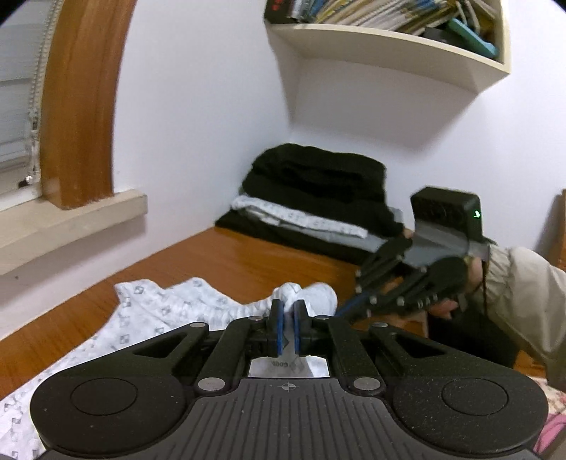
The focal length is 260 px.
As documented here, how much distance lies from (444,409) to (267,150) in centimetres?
61.4

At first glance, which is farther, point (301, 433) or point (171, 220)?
point (171, 220)

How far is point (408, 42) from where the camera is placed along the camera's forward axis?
38.2 cm

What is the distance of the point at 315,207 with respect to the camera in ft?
1.69

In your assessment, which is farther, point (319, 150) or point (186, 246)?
point (319, 150)

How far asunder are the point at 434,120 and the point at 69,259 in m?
0.83

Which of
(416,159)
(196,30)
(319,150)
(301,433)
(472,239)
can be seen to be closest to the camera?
(301,433)

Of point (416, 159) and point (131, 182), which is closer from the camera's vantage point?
point (131, 182)

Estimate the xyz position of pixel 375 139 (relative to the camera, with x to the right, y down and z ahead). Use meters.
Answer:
(0.243, -0.285, 0.676)

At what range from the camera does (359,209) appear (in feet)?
1.60

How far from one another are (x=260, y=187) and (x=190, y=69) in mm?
283

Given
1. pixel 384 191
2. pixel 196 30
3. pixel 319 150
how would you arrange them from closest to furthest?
1. pixel 196 30
2. pixel 384 191
3. pixel 319 150

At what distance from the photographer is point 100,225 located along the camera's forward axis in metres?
0.24

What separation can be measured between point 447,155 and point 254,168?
0.53m

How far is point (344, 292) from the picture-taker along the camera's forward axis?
1.237ft

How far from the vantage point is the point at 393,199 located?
717 millimetres

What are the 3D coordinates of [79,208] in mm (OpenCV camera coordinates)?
(-231, -37, 224)

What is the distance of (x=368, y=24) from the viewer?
0.41 meters

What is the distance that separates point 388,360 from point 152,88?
388mm

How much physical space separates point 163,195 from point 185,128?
0.367 feet

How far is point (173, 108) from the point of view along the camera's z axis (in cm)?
33.1

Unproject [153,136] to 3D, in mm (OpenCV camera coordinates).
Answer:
(-190, -148, 318)

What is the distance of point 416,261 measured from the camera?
268 mm
